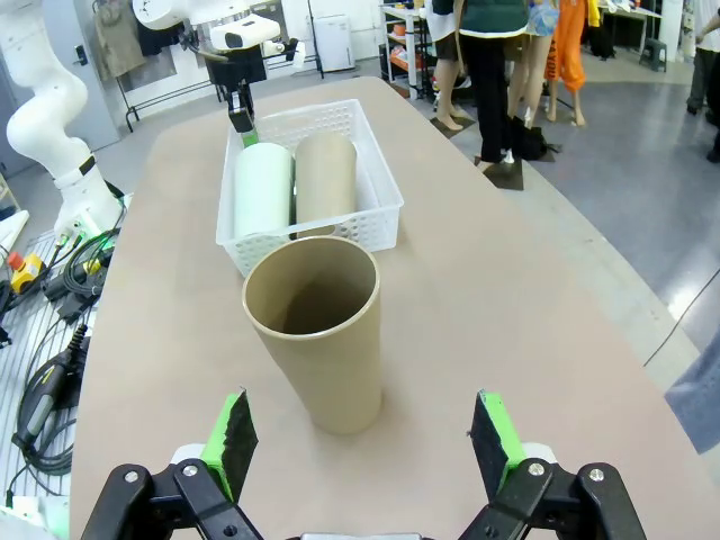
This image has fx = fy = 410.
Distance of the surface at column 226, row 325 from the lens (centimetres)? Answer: About 44.0 centimetres.
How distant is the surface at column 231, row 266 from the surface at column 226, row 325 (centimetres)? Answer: About 10.1 centimetres.
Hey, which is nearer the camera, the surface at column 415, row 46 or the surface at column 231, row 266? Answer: The surface at column 231, row 266.
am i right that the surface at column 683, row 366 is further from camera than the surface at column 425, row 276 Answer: Yes.
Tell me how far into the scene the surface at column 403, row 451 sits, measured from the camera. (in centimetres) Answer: About 32.3 centimetres.
